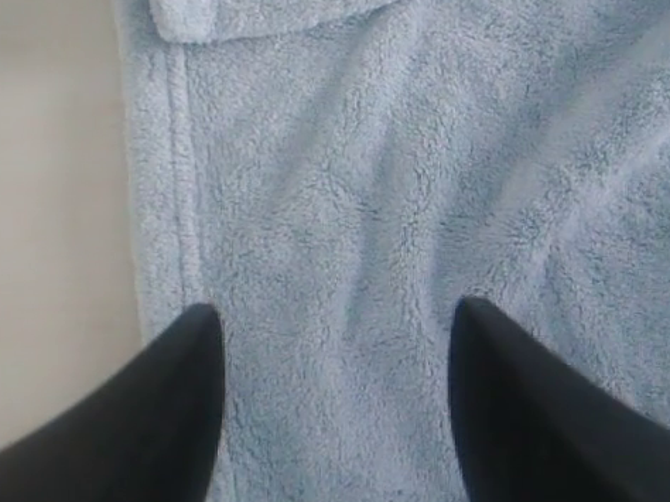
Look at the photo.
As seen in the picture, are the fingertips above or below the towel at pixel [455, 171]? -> below
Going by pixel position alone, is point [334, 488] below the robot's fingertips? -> yes
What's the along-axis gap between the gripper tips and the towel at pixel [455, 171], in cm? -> about 14.3 cm
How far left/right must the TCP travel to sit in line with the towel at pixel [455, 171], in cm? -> 4.2 cm to the right
